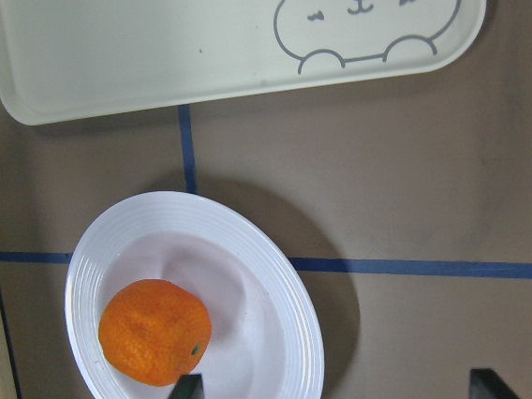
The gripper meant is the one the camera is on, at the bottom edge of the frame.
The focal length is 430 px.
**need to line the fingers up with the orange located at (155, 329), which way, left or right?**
left

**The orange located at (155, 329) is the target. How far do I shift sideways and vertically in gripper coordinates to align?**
left by 10.7 cm, down by 2.0 cm

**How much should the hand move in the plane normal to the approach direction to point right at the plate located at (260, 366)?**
left by 4.4 cm, down by 6.6 cm

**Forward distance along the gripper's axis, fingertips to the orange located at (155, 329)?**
around 11.8 cm

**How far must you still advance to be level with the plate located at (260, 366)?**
around 16.6 cm

